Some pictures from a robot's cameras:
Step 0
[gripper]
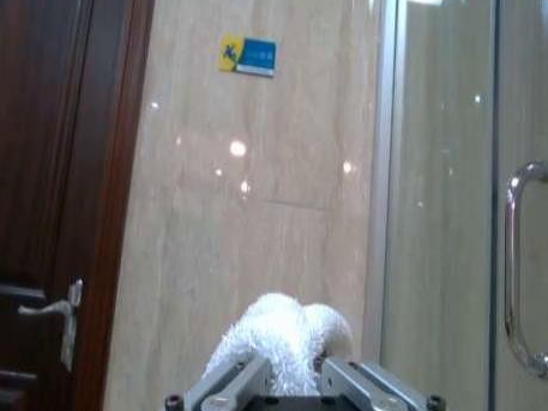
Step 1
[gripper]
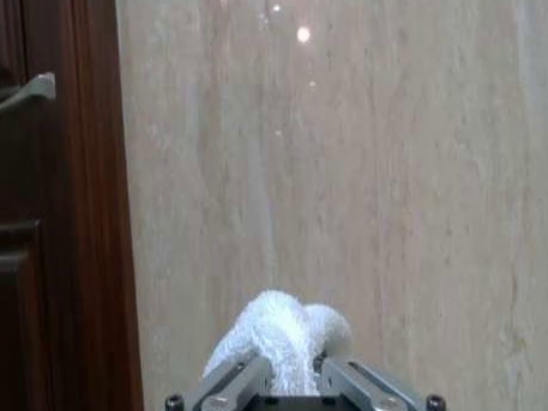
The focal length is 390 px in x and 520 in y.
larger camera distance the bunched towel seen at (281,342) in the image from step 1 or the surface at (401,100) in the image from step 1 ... the surface at (401,100) in the image from step 1
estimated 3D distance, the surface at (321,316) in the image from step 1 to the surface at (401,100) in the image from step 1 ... 21.6 cm
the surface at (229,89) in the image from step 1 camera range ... 37.7 cm
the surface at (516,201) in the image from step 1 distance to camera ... 33.9 cm
